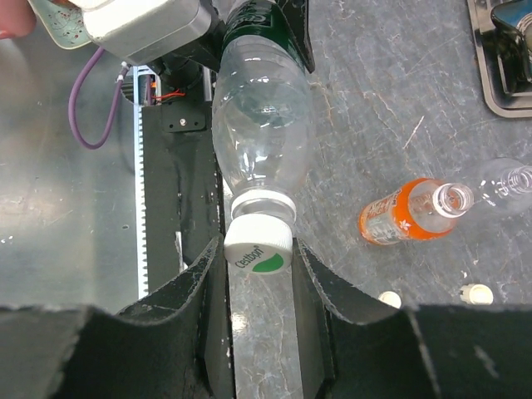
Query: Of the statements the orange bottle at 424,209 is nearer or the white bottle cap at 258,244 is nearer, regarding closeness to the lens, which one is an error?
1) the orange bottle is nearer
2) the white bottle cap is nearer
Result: 1
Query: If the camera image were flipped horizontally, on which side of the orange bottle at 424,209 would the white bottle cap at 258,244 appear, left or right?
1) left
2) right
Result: 2
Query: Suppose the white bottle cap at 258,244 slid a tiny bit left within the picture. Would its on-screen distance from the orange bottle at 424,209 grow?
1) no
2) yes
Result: 2
